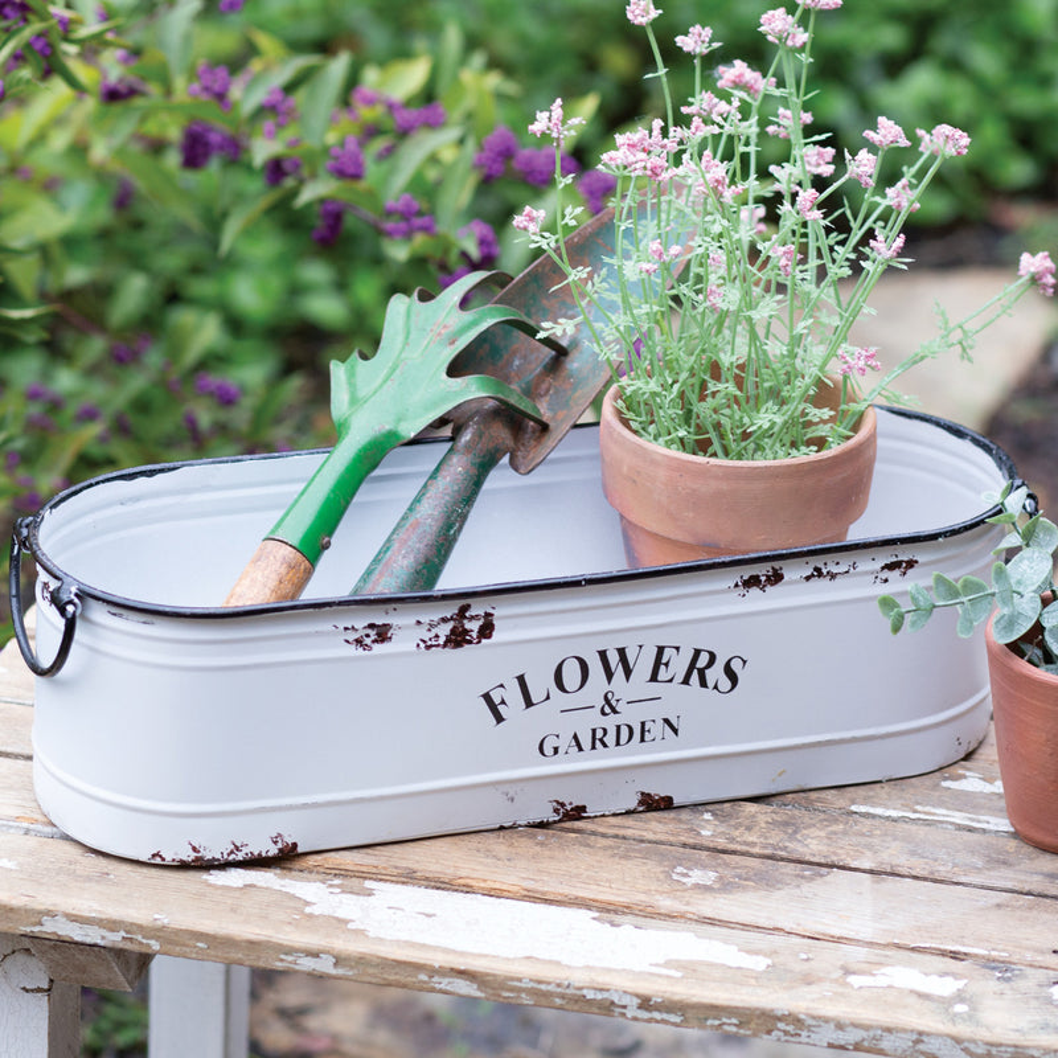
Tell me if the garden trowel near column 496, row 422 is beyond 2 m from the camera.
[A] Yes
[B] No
B
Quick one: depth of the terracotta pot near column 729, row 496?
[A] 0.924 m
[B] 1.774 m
A
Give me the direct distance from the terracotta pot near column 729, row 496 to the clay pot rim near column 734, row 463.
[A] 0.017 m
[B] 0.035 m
A
